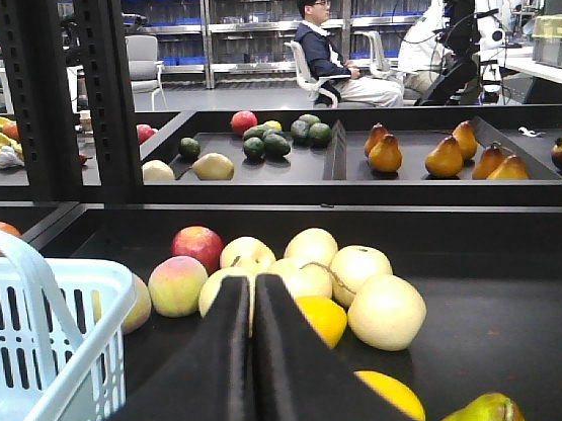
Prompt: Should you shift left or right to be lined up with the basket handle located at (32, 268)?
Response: left

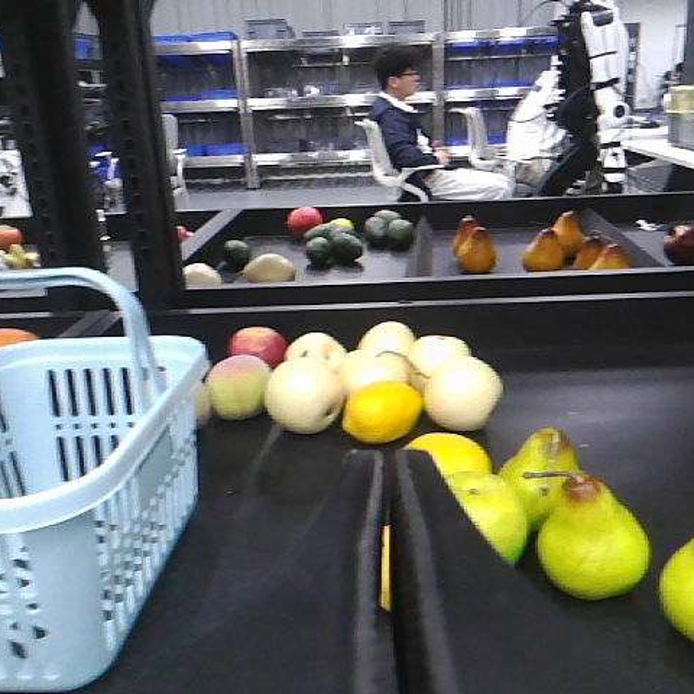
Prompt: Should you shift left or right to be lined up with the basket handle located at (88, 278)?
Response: left

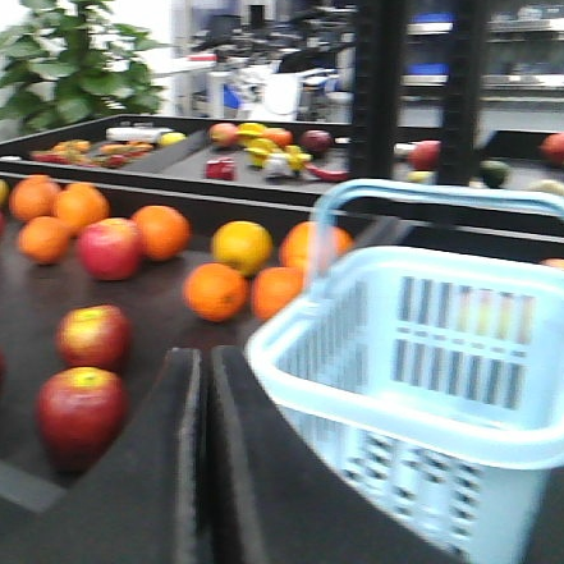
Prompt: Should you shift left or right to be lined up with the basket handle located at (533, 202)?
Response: right

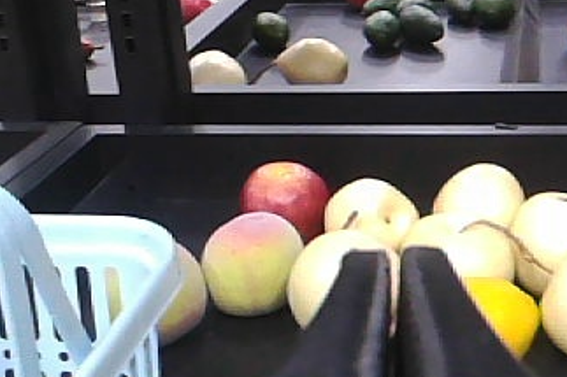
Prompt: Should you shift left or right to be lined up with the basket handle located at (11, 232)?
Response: left

